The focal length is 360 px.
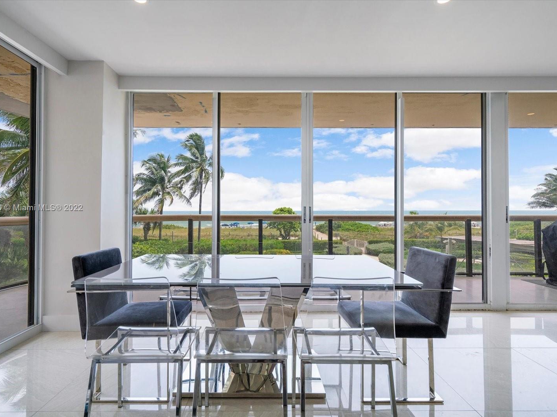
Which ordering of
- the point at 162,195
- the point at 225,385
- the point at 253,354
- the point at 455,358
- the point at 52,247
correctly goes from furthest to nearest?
the point at 162,195 → the point at 52,247 → the point at 455,358 → the point at 225,385 → the point at 253,354

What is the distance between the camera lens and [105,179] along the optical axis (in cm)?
355

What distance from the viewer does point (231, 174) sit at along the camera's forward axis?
4176 mm

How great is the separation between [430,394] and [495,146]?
3.10m

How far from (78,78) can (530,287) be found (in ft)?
17.7

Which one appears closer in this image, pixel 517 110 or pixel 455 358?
pixel 455 358

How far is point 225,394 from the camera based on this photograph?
221cm

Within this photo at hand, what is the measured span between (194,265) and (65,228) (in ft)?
5.76

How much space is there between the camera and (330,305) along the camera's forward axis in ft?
6.86

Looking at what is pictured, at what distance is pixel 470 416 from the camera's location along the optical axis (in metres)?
2.04

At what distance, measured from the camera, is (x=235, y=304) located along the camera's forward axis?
203cm

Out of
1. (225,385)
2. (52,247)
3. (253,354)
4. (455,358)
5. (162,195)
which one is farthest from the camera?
(162,195)

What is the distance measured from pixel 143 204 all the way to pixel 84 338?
87.9 inches

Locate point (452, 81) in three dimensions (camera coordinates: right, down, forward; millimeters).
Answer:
(1925, -1415, 4012)

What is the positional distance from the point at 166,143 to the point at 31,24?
1651mm

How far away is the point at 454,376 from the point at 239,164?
9.54 ft

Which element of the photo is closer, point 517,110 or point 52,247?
point 52,247

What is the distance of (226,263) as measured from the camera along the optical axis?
2.58m

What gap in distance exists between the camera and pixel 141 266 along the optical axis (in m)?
2.45

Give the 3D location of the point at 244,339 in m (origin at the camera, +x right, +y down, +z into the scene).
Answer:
(-0.18, 0.69, 1.87)

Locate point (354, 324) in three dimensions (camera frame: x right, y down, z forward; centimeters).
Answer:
(45, 69, 215)

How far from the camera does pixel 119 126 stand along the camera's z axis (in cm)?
391
